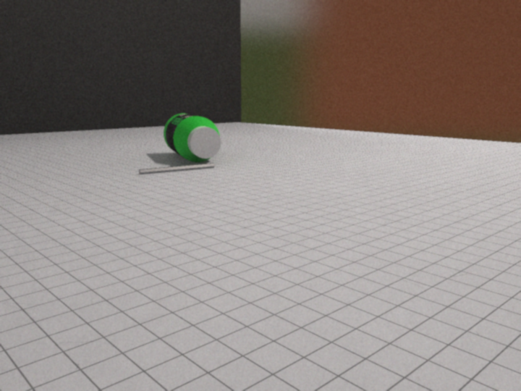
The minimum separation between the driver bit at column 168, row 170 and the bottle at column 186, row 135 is 0.7 centimetres.
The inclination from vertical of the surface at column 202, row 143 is 0°.
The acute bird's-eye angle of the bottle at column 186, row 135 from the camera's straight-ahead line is 20°.
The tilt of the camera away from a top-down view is 78°.
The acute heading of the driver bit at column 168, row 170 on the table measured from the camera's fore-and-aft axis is 58°.
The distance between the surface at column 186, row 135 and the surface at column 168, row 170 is 5.2 centimetres.
